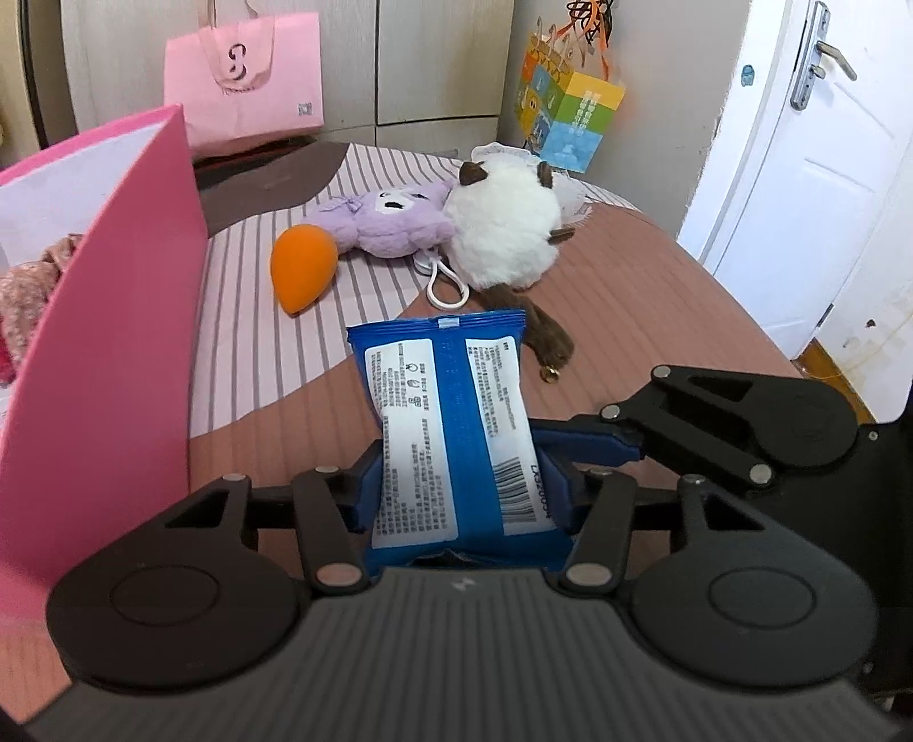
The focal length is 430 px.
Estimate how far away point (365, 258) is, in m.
0.275
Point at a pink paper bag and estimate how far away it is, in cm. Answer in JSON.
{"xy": [245, 83], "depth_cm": 59.6}
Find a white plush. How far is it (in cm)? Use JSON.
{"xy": [505, 217], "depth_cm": 22.4}
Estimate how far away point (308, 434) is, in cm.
18.1
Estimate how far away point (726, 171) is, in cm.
53.6
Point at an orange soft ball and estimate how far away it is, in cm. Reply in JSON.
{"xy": [302, 261], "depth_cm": 21.9}
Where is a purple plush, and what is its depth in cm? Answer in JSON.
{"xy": [394, 222], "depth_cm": 24.2}
